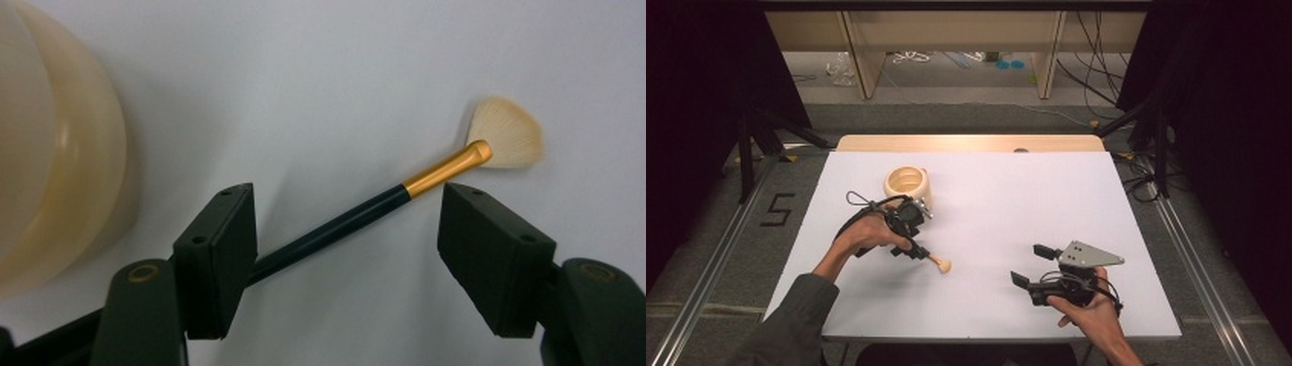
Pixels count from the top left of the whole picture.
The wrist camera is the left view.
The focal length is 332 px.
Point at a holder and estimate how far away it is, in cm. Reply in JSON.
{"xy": [58, 167], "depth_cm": 8.9}
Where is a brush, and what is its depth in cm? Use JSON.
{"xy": [358, 219], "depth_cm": 12.5}
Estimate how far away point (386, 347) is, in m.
0.127
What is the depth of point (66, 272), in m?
0.124
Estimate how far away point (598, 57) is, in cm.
13.5
